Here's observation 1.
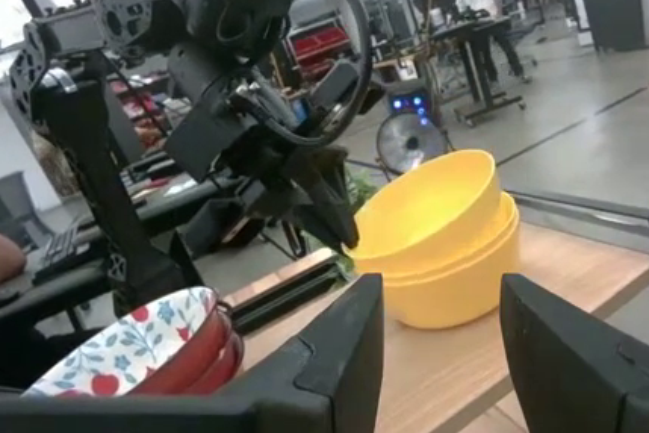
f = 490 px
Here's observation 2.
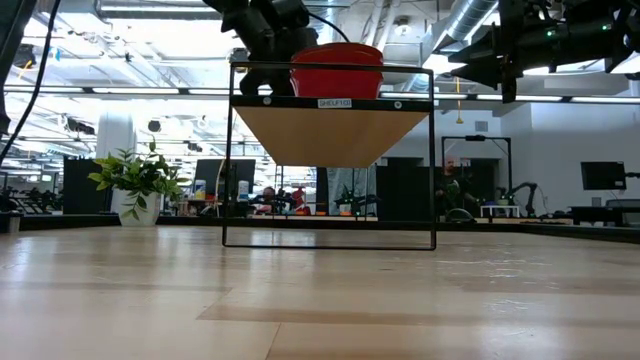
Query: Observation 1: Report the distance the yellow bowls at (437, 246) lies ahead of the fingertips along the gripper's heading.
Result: 6.9 inches
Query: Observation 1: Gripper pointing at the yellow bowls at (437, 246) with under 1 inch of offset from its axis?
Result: Nope
